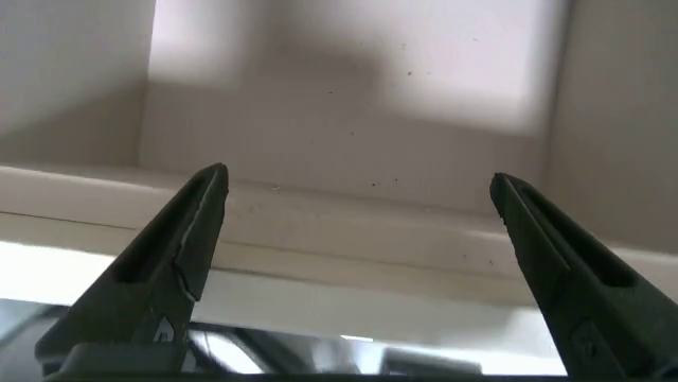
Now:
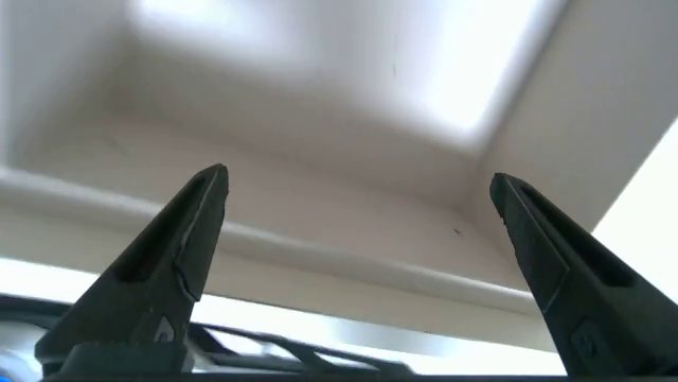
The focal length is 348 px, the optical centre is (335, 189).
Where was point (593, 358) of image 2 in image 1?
on the gripper
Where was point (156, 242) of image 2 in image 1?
on the gripper
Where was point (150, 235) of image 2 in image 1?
on the gripper
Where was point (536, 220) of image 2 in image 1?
on the gripper
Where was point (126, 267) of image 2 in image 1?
on the gripper
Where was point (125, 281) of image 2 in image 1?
on the gripper
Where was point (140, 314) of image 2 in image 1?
on the gripper
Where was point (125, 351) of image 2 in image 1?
on the gripper
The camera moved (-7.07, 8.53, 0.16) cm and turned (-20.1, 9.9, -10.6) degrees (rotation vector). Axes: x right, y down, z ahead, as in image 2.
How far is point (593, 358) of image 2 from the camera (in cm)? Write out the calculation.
Match in image 1: it moves with the camera, so can't triangulate
Estimated depth ≈ 8.2 cm
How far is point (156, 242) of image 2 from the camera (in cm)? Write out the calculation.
Match in image 1: it moves with the camera, so can't triangulate
Estimated depth ≈ 8.6 cm
